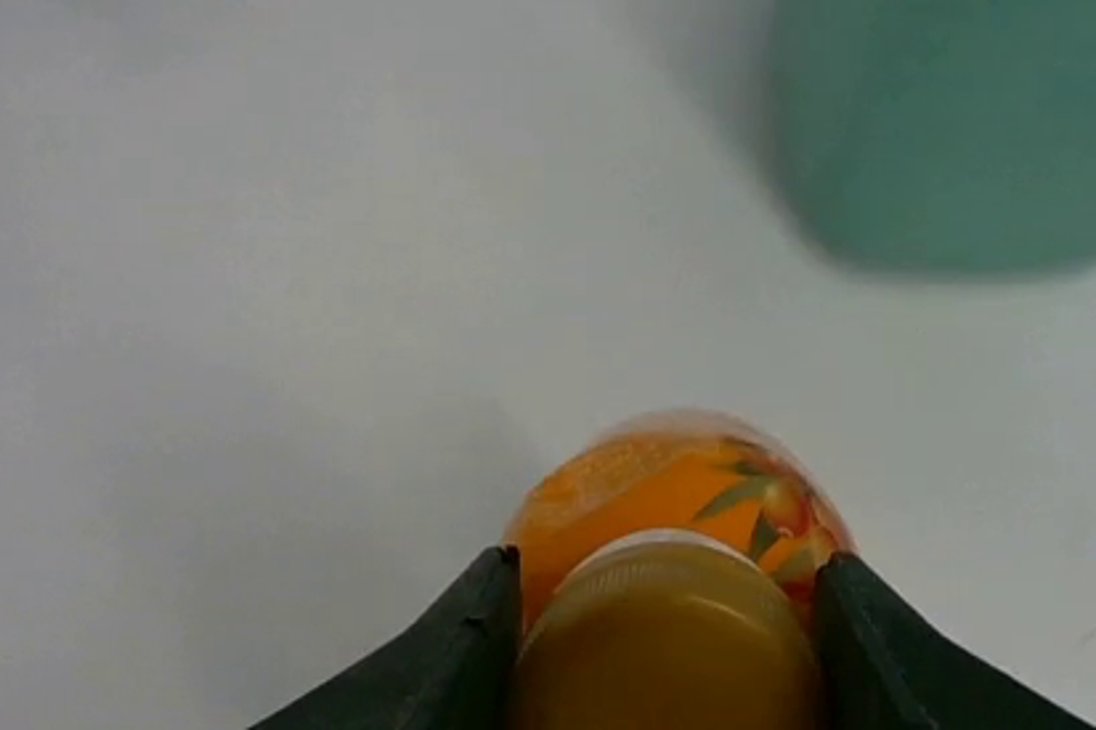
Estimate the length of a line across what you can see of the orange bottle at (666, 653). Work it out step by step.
Physical size ≈ 3.3 cm
Edges: (521, 653), (813, 653)
Apparent size = 813 − 521 = 292 px
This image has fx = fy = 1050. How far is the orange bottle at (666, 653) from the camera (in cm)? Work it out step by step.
Depth = focal length × physical size / apparent size = 1050 × 3.3 / 292 = 11.9 cm
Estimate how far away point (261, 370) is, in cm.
44.0
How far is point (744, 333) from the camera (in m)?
0.472
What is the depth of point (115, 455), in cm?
42.2
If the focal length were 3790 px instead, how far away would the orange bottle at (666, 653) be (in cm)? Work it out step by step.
Depth = focal length × physical size / apparent size = 3790 × 3.3 / 292 = 42.8 cm
